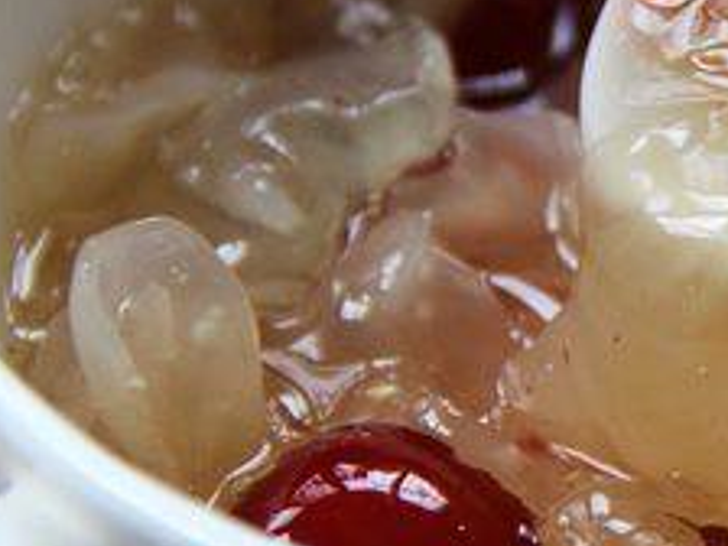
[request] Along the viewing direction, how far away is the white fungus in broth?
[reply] I'd say 8.5 in.
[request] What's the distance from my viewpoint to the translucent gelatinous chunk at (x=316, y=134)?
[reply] Its depth is about 9.7 in.
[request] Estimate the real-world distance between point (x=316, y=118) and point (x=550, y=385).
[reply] It's about 1.2 in.
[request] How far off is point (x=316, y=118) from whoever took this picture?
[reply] Depth: 9.7 in.
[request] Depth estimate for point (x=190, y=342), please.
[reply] Roughly 8.7 in.
